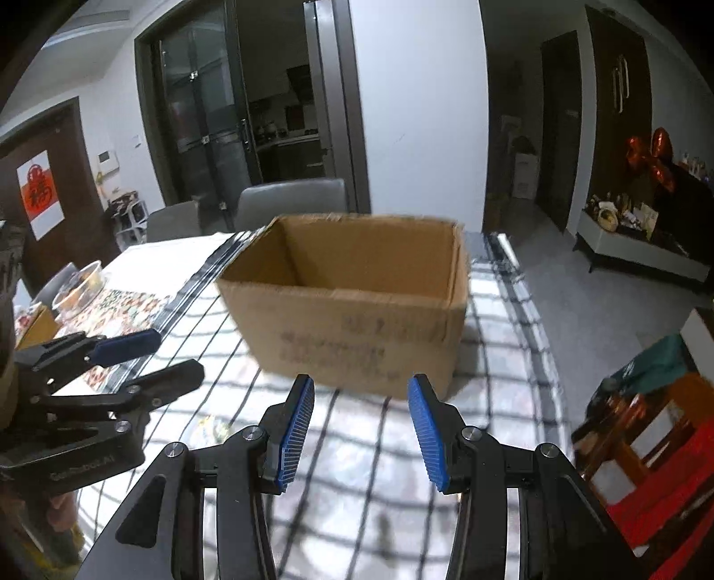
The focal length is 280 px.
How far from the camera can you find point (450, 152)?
110.6 centimetres

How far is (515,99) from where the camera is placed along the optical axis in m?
2.19

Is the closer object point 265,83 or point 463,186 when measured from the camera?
point 463,186

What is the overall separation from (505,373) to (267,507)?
31.0 centimetres

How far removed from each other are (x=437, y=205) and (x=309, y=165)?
244.4 centimetres

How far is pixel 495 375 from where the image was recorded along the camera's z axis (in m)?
0.30

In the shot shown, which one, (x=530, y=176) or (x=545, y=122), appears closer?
(x=545, y=122)

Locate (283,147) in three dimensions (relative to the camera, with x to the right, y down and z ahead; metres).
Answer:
(-0.995, -2.052, 3.001)

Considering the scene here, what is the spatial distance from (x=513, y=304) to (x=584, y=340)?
1.27m

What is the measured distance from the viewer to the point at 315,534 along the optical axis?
18.8 cm

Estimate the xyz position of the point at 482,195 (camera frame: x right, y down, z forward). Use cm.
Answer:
(61.0, -56.5, 120.7)

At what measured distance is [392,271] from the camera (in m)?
0.35

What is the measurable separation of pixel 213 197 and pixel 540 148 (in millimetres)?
3434

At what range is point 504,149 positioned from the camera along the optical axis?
2612 millimetres

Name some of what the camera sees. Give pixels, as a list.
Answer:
- clear glass bowl (82, 286)

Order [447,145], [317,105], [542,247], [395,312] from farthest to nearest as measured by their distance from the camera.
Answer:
[542,247], [317,105], [447,145], [395,312]

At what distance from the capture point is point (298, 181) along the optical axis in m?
0.71

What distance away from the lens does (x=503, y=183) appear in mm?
2758
